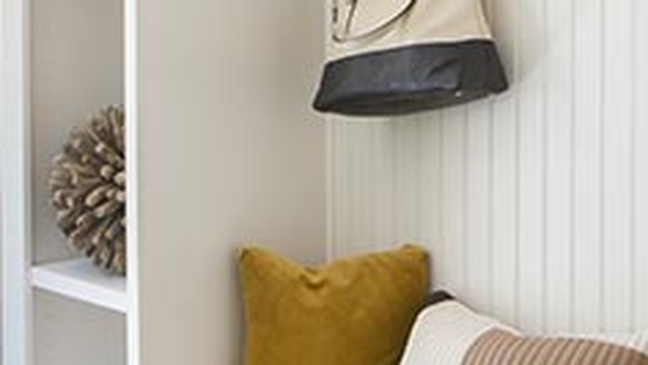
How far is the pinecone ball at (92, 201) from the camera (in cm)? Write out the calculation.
Endpoints: (107, 107), (110, 275)
Physical size ≈ 33.9 cm
Size in pixels = √((110 - 107)² + (275 - 107)²) = 168 px
Focal length ≈ 1390 px
Depth = focal length × physical size / size in pixels = 1390 × 33.9 / 168 = 280.5 cm
